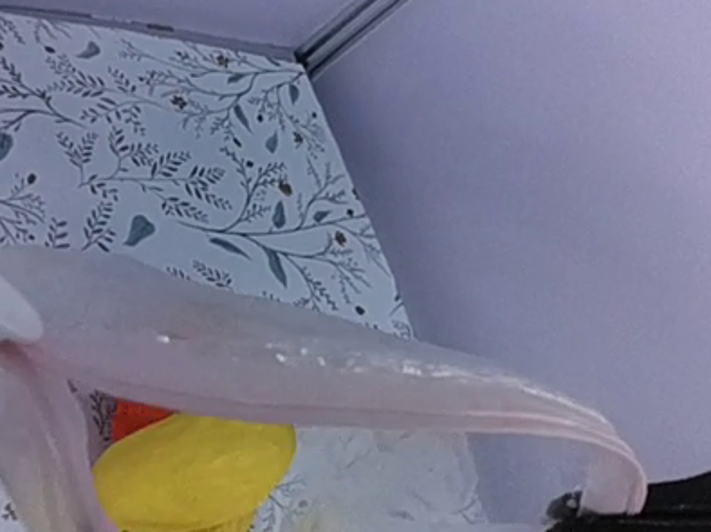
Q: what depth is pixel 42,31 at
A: around 0.426 m
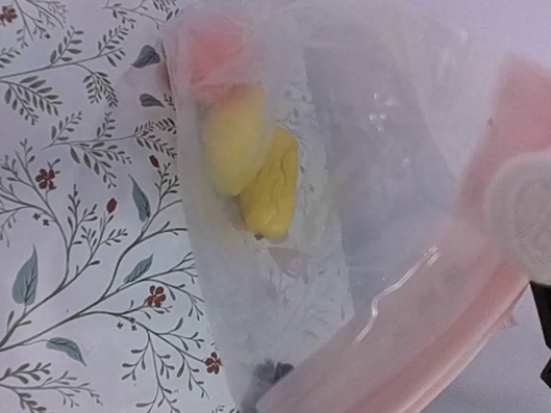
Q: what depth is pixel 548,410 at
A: around 0.378 m
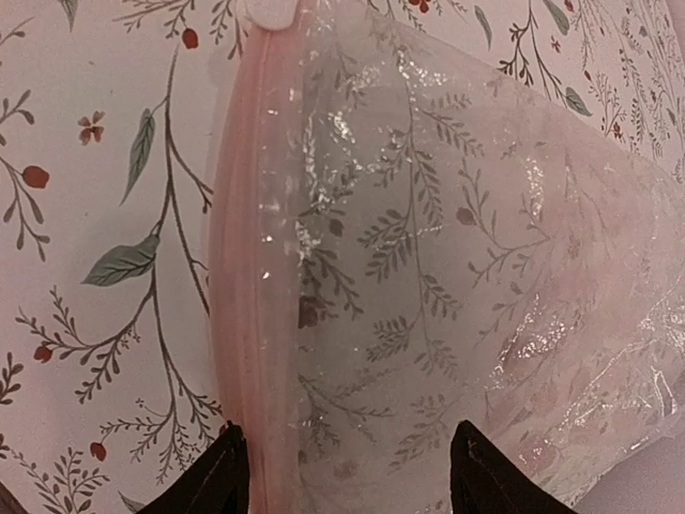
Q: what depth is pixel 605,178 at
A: around 0.201 m
